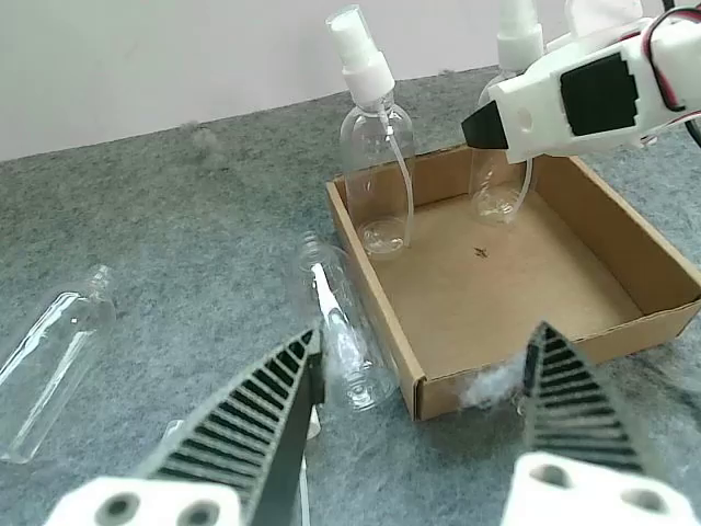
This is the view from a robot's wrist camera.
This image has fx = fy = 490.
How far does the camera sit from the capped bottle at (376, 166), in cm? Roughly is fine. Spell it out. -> Twenty-eight centimetres.
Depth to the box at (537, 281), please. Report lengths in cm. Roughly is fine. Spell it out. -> Thirty centimetres.
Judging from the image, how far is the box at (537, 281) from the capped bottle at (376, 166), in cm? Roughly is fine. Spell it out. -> Twelve centimetres.
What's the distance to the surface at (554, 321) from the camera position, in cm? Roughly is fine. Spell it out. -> Twenty-eight centimetres.
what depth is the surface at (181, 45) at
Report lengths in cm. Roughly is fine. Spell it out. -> Forty centimetres.
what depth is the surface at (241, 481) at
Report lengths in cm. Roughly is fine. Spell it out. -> Eight centimetres.
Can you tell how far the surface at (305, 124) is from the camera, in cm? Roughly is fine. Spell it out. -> Forty-three centimetres.
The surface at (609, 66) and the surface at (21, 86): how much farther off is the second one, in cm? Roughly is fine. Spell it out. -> Twenty-three centimetres.
